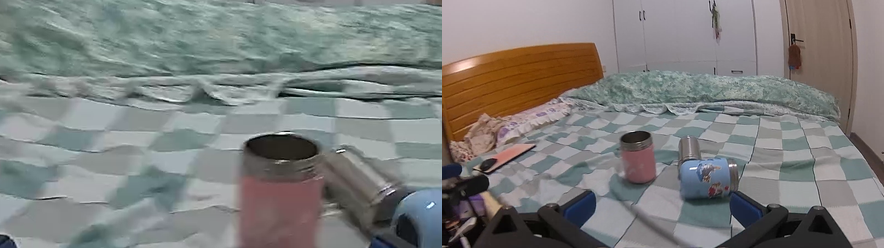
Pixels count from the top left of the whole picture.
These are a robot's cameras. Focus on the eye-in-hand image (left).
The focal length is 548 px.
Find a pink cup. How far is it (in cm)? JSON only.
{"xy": [281, 202], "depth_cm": 47.3}
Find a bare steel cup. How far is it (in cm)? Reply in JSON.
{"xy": [356, 185], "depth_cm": 57.9}
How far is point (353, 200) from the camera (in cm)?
57.3
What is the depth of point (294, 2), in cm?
222.9
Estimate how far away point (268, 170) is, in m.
0.47
